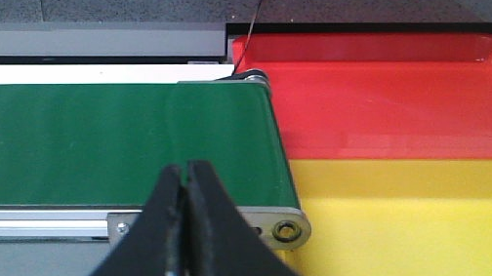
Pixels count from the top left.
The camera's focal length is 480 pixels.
fingertip distance (the yellow tray at (x=399, y=236)): 11.0 inches
the red tray at (x=381, y=97) lateral side vs the fingertips: right
the red tray at (x=381, y=97) along-axis offset from fingertips: 14.7 inches
